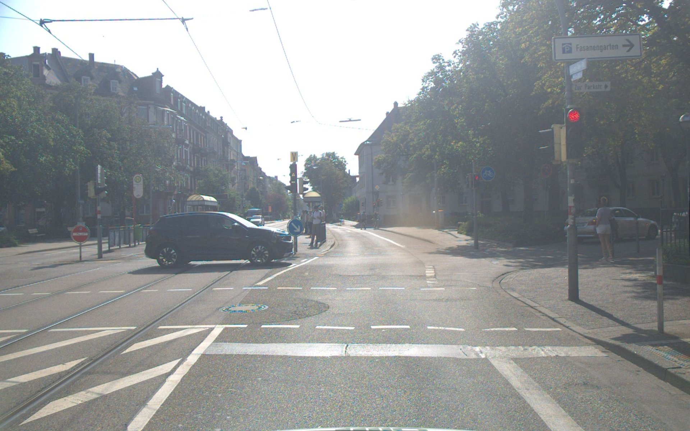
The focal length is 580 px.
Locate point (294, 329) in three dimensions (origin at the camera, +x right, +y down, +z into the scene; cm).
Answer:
(-73, 146, 756)

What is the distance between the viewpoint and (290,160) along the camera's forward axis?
22789 mm

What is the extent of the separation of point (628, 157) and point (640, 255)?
37.2 m

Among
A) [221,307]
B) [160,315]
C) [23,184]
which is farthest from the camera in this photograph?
[23,184]

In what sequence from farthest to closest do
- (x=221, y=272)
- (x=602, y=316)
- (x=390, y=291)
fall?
(x=221, y=272), (x=390, y=291), (x=602, y=316)

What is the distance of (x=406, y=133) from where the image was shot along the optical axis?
67650mm

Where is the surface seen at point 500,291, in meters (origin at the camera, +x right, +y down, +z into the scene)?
(2.86, 1.44, 11.06)

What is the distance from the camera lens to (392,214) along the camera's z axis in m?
77.2

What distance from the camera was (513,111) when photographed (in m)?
27.2

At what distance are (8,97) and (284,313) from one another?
30339 millimetres

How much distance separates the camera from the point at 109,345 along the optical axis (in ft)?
22.0

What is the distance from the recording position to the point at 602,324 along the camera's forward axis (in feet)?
25.4

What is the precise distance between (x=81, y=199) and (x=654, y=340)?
4939cm

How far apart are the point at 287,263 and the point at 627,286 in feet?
33.0

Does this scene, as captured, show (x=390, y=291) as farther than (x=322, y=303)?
Yes

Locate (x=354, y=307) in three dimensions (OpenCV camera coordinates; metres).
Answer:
(0.06, 1.46, 9.29)

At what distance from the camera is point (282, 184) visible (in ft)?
73.6

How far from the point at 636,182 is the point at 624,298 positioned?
2020 inches

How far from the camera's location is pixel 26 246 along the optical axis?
1324 inches

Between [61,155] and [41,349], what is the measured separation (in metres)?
36.5

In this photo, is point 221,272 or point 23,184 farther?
point 23,184

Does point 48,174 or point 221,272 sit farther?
point 48,174

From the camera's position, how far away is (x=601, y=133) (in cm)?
3255
